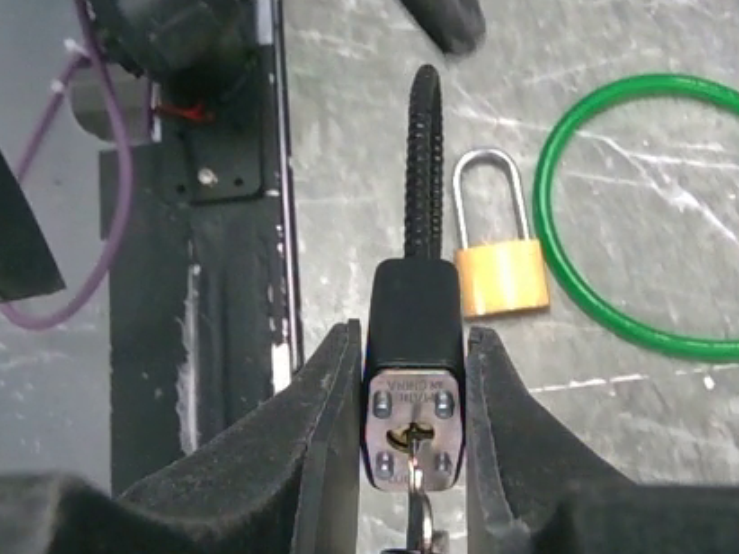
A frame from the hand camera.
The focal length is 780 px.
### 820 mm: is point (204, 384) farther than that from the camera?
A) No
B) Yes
A

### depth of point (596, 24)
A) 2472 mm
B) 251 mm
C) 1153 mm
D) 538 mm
D

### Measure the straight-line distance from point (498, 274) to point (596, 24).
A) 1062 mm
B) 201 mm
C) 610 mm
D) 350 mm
B

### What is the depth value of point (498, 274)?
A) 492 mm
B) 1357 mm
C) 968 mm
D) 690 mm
A

